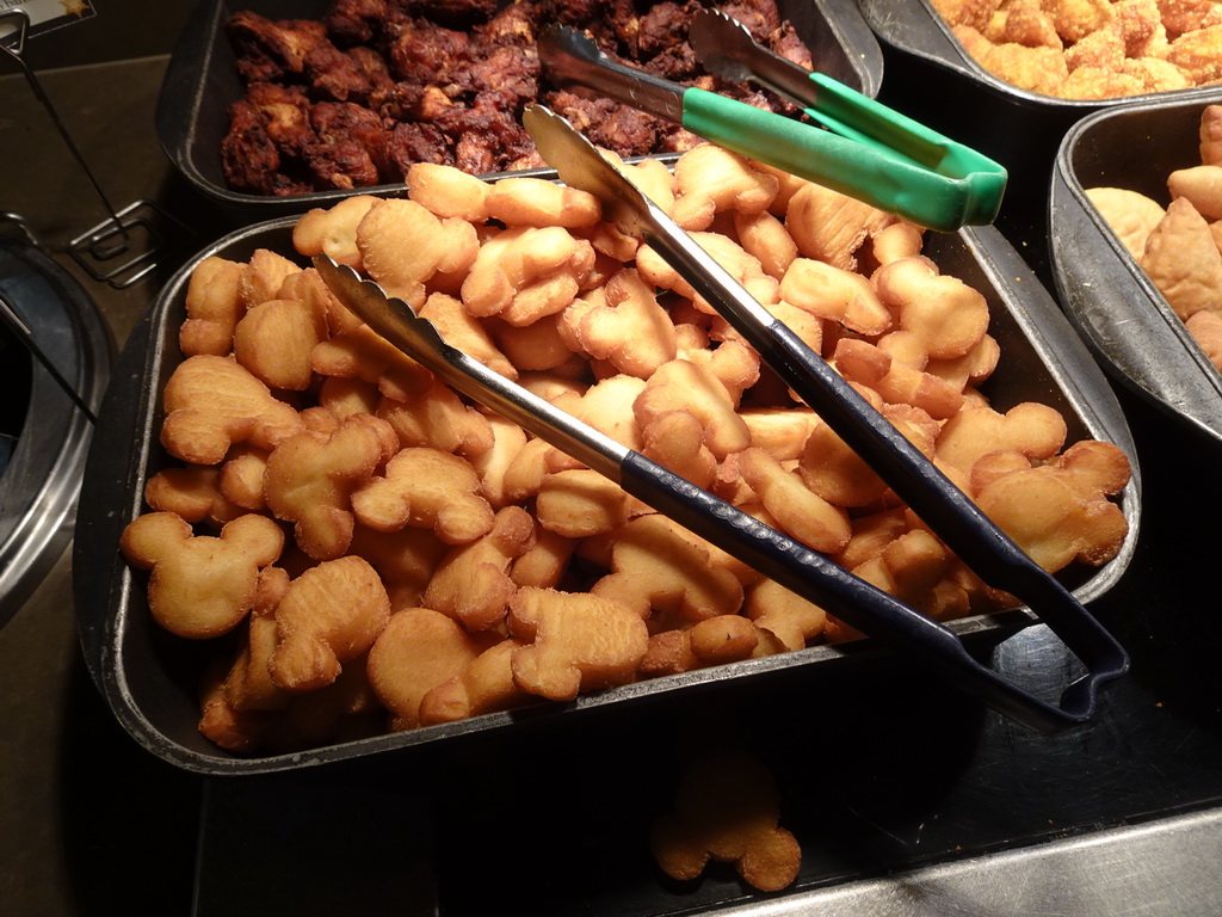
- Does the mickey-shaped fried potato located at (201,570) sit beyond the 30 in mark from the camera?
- No
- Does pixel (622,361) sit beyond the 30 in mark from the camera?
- No
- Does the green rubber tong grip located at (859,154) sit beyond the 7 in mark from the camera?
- Yes
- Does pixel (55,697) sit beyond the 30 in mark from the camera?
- No
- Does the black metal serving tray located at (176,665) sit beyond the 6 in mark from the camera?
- Yes
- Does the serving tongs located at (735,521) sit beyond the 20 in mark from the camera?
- No
